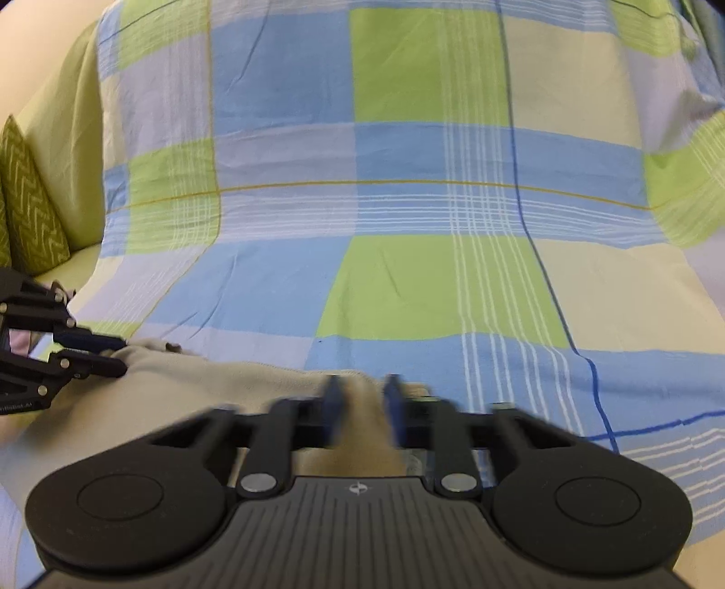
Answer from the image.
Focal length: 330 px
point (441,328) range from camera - 8.7 inches
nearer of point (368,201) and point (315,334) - point (315,334)
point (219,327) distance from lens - 9.9 inches
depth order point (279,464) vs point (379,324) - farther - point (379,324)
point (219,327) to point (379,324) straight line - 4.9 inches
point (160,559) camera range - 1.3 inches
